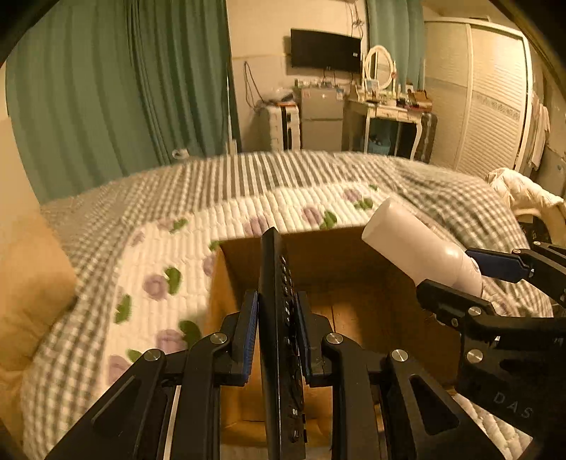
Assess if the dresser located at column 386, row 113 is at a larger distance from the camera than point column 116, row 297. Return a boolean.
true
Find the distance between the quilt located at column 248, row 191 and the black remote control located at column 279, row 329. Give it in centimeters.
38.4 centimetres
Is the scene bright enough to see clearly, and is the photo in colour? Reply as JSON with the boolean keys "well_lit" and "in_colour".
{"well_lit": true, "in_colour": true}
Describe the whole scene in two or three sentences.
Black robotic grippers work over an open cardboard box on a bed, one holding a long, slim black object and the other a white cylindrical object. The bed has a patterned cover with flowers and checks. Behind it are green curtains, a wall-mounted screen, a table with an oval mirror and a white sliding-door wardrobe.
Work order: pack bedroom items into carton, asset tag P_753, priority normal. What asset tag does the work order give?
P_753
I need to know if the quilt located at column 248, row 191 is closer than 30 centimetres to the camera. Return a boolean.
false
